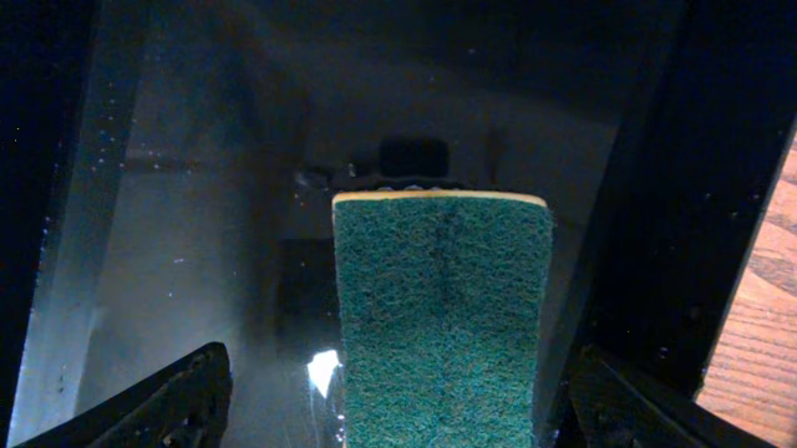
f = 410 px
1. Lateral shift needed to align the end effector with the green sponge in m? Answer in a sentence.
Laterally, the green sponge lies away from the gripper tips by 0.011 m right.
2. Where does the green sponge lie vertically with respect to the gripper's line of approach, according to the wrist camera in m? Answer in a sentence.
Viewed through the wrist-mounted camera, the green sponge is displaced vertically from the gripper's boresight by 0.025 m up.
